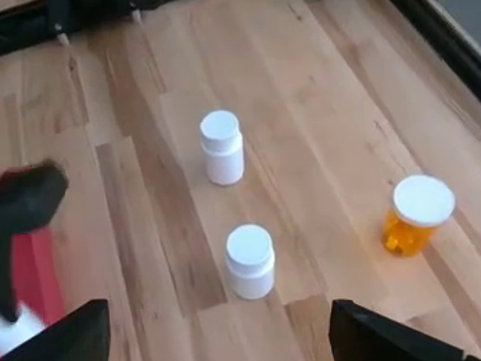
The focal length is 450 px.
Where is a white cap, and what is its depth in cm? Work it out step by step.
Pixel: (423, 199)
Edge pixels: (392, 201), (455, 201)
Span in pixels = 455 - 392 = 63 px
Actual span ≈ 4.6 cm
Distance = focal length × actual span / span in pixels = 450 × 4.6 / 63 = 32.9 cm
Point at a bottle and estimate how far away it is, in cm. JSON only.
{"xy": [221, 127], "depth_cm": 41.5}
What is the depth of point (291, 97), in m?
0.511
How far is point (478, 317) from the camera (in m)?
0.366
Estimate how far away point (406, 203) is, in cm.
35.4
